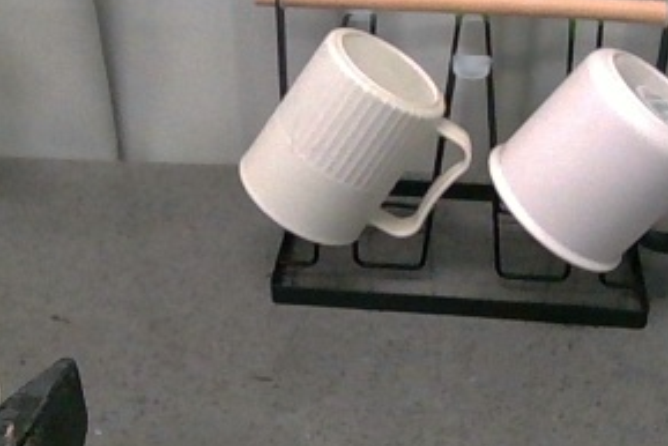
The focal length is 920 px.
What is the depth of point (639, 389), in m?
0.50
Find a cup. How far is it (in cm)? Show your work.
Location: (359, 119)
Endpoints: (300, 237), (421, 68)
Size in the image = sqrt((421 - 300)^2 + (237 - 68)^2) = 208 px
True size: about 11.5 cm
Distance = focal length * true size / size in the image = 920 * 11.5 / 208 = 50.9 cm
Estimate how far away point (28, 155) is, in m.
0.71
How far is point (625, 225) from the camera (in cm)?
48.0
